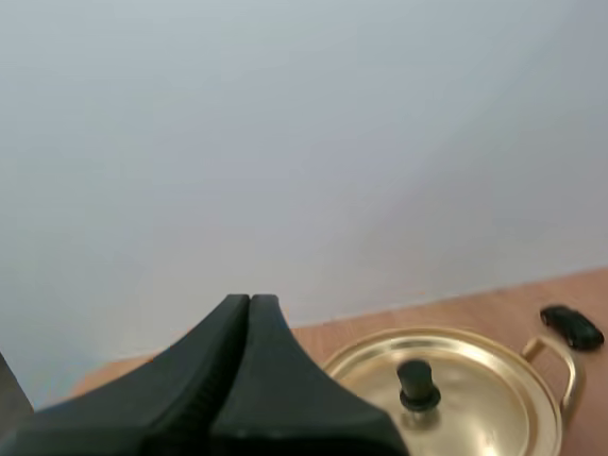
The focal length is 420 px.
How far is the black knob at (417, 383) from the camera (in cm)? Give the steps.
Real size ≈ 3.3 cm
Endpoints: (415, 359), (421, 411)
Size in pixels = √((421 - 415)² + (411 - 359)²) = 52 px
Distance = focal length · real size / size in pixels = 420 · 3.3 / 52 = 26.7 cm
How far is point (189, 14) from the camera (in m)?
0.418
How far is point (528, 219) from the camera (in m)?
0.492
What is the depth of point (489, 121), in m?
0.457
